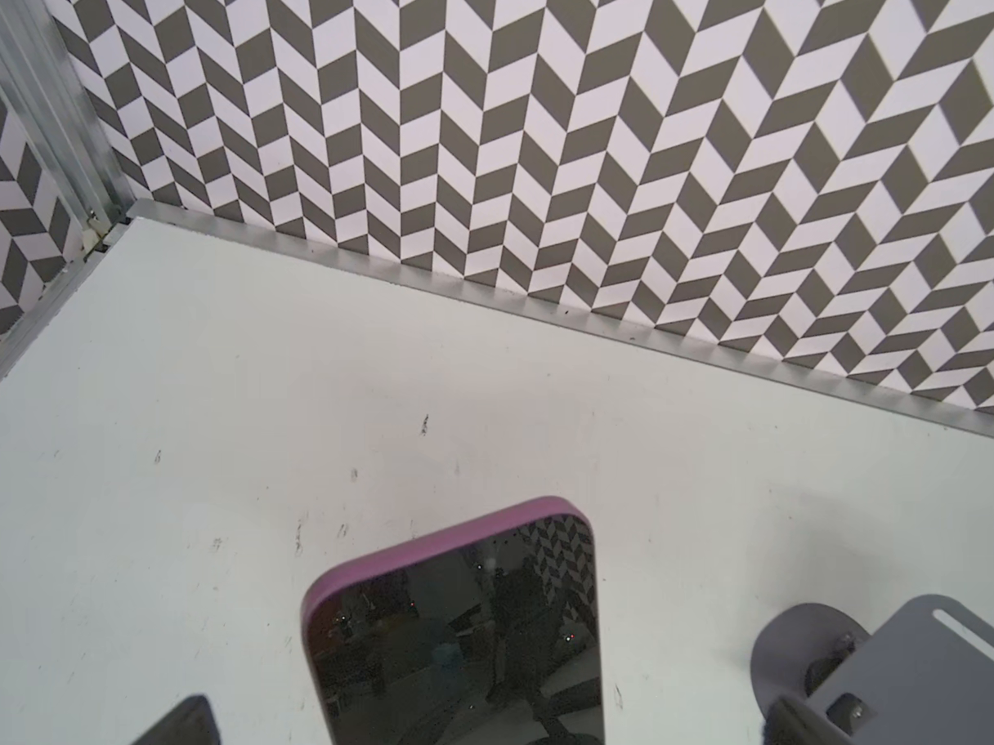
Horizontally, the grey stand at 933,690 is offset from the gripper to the right.
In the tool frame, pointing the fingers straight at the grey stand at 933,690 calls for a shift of 19 centimetres right and 11 centimetres down.
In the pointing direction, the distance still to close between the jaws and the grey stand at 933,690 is 9 centimetres.
